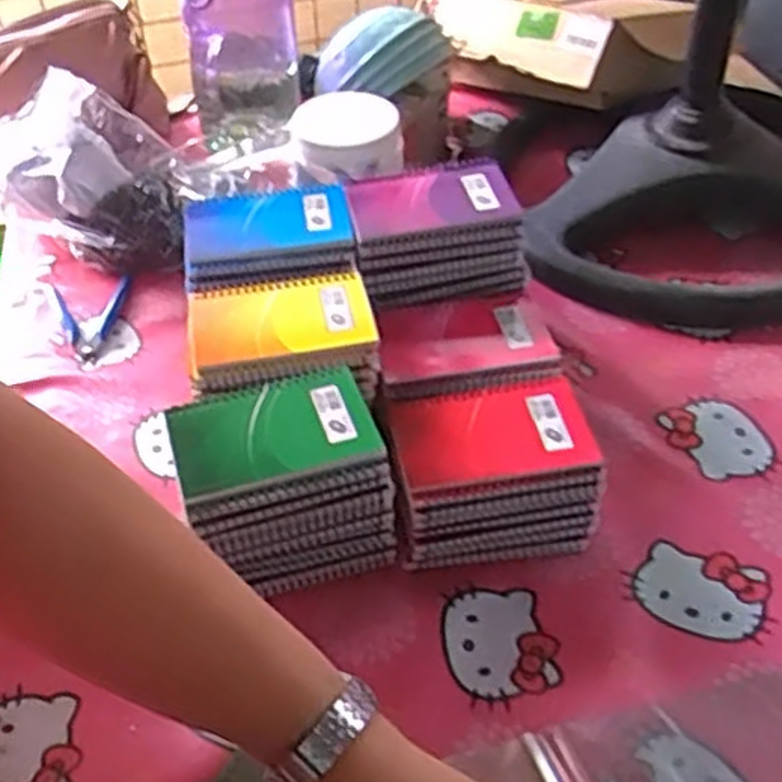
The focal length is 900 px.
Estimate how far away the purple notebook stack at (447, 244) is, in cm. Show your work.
Edges: (356, 248), (521, 221)
True span ≈ 14.0 cm
Apparent span = sqrt((521 - 356)^2 + (248 - 221)^2) = 167 px
Depth = focal length * true span / apparent span = 900 * 14.0 / 167 = 75.4 cm
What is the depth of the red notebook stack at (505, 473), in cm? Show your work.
Edges: (397, 488), (603, 460)
True span ≈ 15.1 cm
Apparent span = sqrt((603 - 397)^2 + (488 - 460)^2) = 208 px
Depth = focal length * true span / apparent span = 900 * 15.1 / 208 = 65.3 cm
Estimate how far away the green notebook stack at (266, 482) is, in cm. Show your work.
Edges: (184, 511), (388, 460)
True span ≈ 14.8 cm
Apparent span = sqrt((388 - 184)^2 + (511 - 460)^2) = 210 px
Depth = focal length * true span / apparent span = 900 * 14.8 / 210 = 63.4 cm
